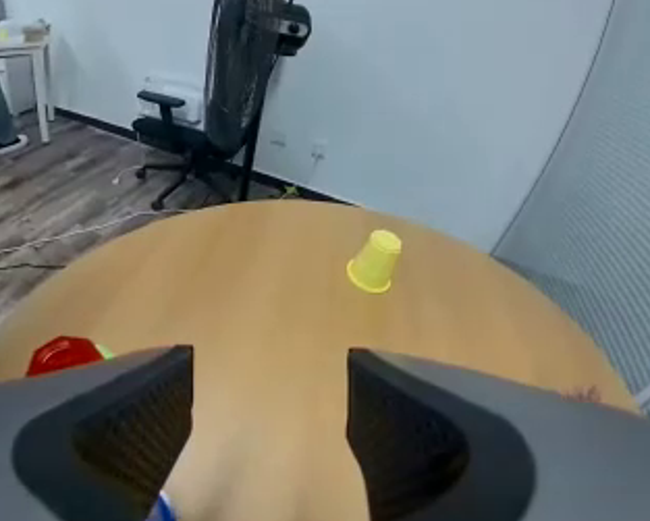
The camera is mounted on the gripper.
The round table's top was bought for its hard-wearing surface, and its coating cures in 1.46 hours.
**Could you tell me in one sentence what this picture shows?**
A gripper's two dark jaws reach over a round wooden table with an upside-down yellow cup on it, with a black office chair and a white wall in the background.

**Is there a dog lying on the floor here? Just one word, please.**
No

**Tell me how far into the scene pixel (312, 63) sits, measured from the camera. Answer in a sentence.**
From the viewpoint of this photo, pixel (312, 63) is 4.9 ft away.

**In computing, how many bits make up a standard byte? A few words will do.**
Eight bits

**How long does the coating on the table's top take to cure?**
1.46 hours

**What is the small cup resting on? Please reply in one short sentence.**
The cup is resting on the round wooden table.

